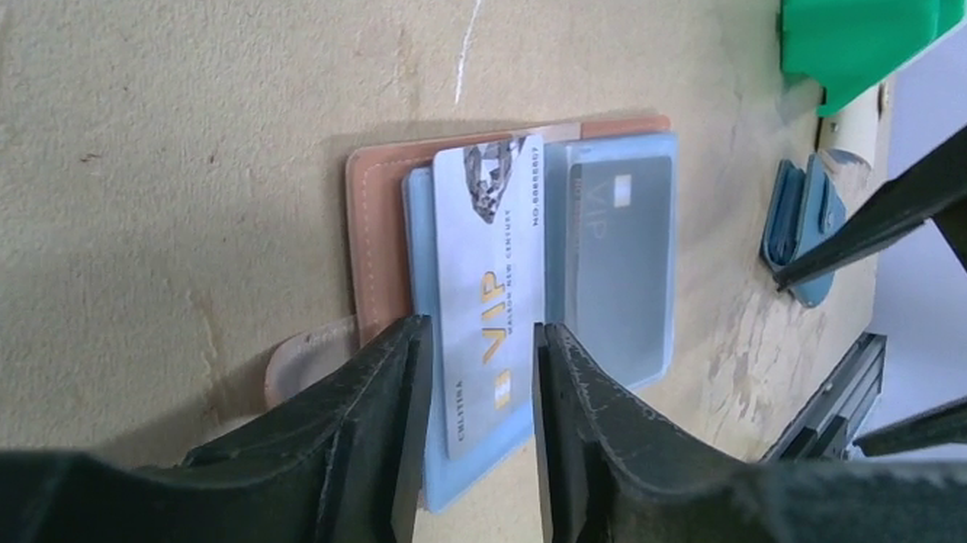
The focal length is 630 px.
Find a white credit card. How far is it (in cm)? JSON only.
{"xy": [490, 173], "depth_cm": 17.3}
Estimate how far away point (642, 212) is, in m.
0.228
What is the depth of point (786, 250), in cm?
38.2
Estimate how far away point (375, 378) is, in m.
0.101
